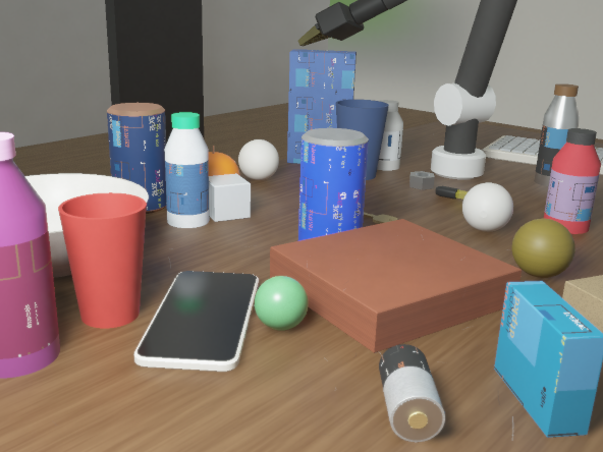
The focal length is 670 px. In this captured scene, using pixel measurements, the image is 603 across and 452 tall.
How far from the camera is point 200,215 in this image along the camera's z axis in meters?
0.751

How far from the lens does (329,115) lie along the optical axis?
3.289ft

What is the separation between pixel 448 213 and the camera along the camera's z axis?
2.716ft

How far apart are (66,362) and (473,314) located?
0.323 meters

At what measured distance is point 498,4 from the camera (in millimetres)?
872

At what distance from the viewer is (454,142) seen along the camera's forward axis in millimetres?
973

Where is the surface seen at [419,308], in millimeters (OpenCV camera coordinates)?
(91, 64, 520)

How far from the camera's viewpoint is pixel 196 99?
281.5 cm

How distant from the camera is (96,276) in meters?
0.508

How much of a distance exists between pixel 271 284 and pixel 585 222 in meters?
0.430

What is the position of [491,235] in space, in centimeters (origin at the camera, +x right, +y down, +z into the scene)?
(21.3, 1.1, 75.7)

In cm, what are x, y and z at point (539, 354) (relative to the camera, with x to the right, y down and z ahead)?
(14.9, 8.1, 42.5)

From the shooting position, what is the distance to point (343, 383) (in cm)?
46.7

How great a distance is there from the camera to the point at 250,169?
0.911 meters

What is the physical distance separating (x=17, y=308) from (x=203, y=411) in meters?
0.143
